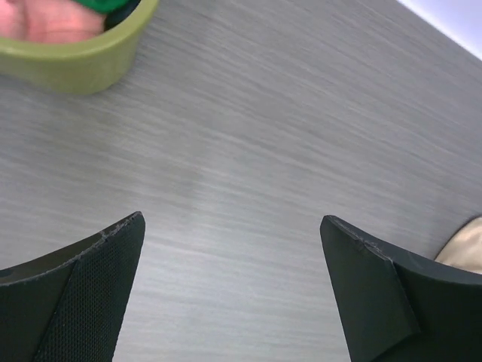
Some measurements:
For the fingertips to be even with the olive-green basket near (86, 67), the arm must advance 4.7 in.
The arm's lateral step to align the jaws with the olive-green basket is 4.2 in left.
